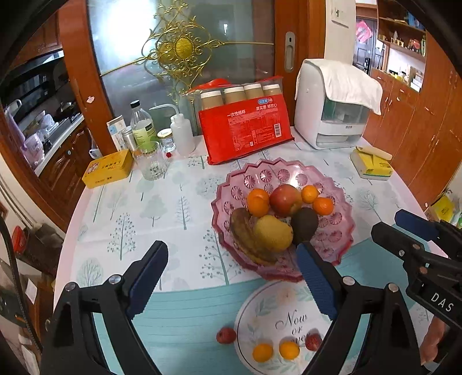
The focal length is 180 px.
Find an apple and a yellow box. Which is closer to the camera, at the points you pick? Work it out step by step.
Apple: at (286, 201), depth ~ 33.7 cm
Yellow box: at (114, 167), depth ~ 46.0 cm
Compare the depths: 33.7 < 46.0
Closer to the camera: apple
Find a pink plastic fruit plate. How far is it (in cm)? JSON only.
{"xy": [332, 238], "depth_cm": 28.6}
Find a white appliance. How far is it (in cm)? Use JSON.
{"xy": [326, 123], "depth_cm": 43.3}
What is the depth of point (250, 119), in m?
0.448
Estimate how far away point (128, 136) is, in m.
0.490
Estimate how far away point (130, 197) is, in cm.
43.6
